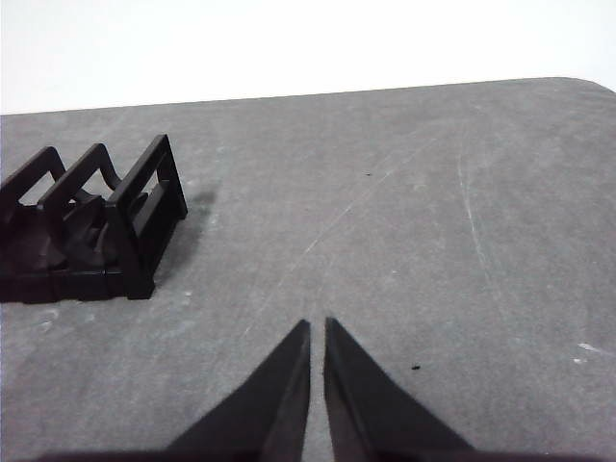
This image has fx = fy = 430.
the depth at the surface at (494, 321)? 10.8 inches
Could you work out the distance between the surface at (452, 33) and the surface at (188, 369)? 24.2 inches
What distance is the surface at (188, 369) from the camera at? 10.1 inches
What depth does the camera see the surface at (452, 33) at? 25.8 inches
